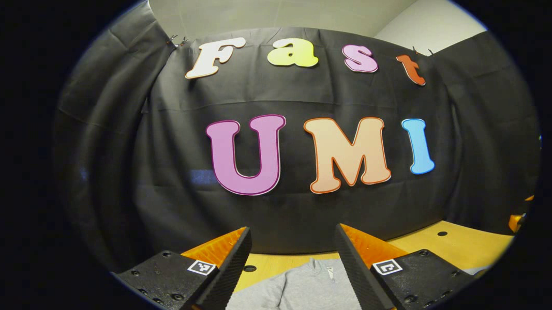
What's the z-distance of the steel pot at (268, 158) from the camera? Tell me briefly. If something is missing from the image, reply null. null
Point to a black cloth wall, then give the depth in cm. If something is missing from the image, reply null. (295, 213), 58.9 cm
